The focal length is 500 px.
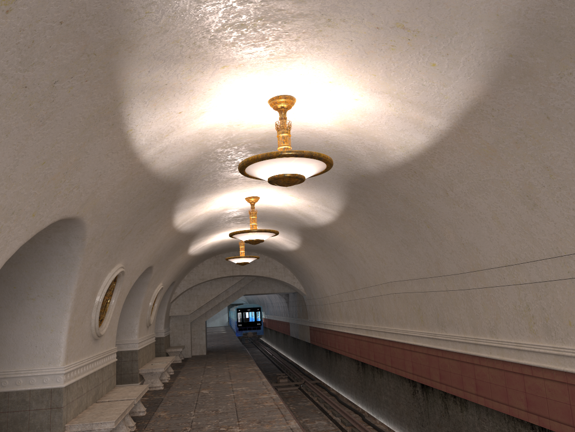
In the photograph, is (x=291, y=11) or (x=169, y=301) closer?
(x=291, y=11)

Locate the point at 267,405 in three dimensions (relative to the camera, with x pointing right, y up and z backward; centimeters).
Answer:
(-39, -356, -939)

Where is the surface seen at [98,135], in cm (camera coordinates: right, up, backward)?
(-163, 69, -428)

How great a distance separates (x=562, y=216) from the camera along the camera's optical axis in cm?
478

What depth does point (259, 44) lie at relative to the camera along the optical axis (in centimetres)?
417

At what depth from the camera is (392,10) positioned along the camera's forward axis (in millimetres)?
3760

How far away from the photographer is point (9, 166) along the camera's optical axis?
347cm

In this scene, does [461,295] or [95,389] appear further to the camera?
[95,389]

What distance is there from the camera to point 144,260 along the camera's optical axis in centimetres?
987

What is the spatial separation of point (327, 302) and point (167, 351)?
6.37 metres

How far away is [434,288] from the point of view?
320 inches

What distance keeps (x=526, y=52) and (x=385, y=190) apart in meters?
3.84

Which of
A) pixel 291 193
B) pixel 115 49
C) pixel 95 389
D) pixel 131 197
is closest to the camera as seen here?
pixel 115 49

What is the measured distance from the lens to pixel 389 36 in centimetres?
409

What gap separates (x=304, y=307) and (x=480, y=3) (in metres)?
18.5

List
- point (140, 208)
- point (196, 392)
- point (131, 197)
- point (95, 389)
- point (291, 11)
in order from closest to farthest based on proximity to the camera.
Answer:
point (291, 11) < point (131, 197) < point (140, 208) < point (95, 389) < point (196, 392)

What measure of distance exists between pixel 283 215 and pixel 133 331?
4662 millimetres

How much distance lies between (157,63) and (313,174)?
6.80 ft

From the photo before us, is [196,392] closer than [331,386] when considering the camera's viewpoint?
Yes

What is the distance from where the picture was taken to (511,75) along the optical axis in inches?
158

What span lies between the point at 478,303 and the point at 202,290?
14.4 m

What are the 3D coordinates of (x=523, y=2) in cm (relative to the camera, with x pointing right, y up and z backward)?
(158, 142, -332)

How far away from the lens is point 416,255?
27.1 feet
